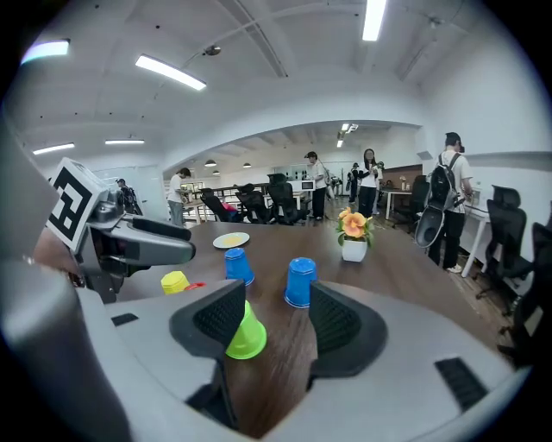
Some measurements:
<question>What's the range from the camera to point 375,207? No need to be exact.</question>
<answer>3.27 m</answer>
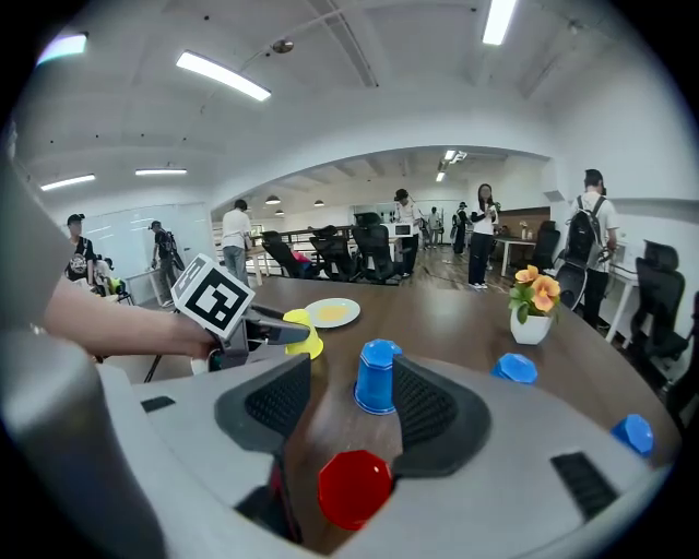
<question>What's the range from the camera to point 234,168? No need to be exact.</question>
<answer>3.20 m</answer>
